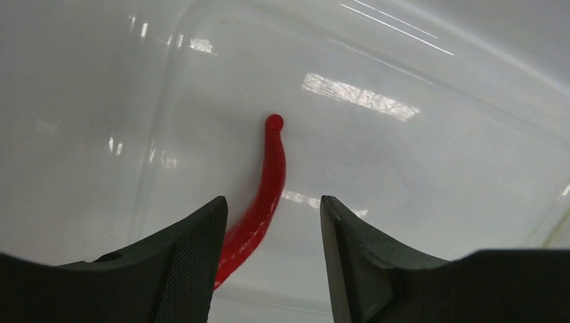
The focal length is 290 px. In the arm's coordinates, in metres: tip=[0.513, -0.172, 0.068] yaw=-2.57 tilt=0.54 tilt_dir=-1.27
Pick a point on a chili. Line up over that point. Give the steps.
Chili: pixel (271, 161)
Spot straight below the gripper: (266, 176)
Gap right in the image ≈ 0.003 m
Gap up in the image ≈ 0.009 m
Image right, in the arm's axes = (cos(yaw), sin(yaw)) = (cos(-2.57), sin(-2.57)) = (-0.841, -0.541)
Image up, in the arm's axes = (-sin(yaw), cos(yaw)) = (0.541, -0.841)
Move = gap right * image right + gap up * image up = 0.003 * (-0.841, -0.541) + 0.009 * (0.541, -0.841) = (0.002, -0.009) m
Goal = tip + move = (0.513, -0.172) + (0.002, -0.009) = (0.515, -0.181) m
Length of the move = sqrt(0.002^2 + (-0.009)^2) = 0.009 m
Already lined up (within 0.02 m)? 0.009 < 0.02, so yes
